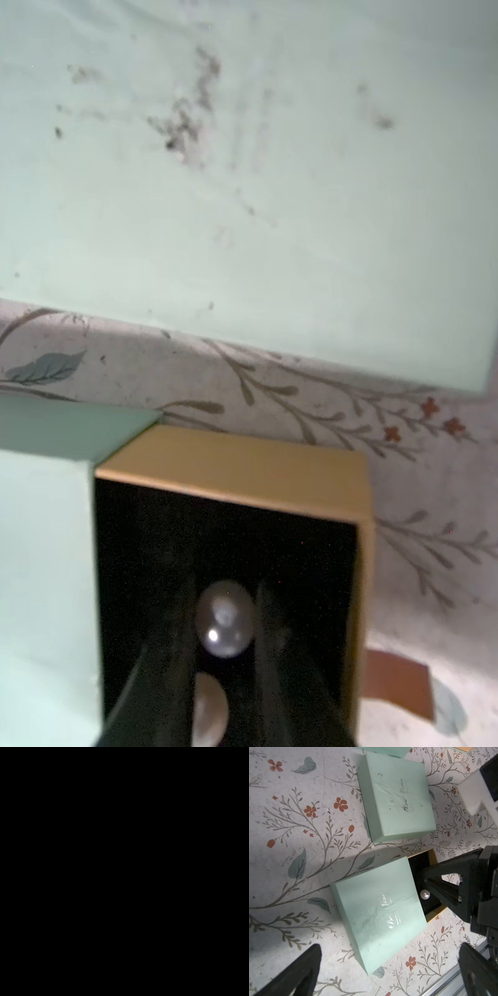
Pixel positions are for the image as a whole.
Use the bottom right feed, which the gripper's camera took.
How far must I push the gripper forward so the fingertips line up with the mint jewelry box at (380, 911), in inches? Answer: 2.1 in
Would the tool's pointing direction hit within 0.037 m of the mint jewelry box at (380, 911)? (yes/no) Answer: yes
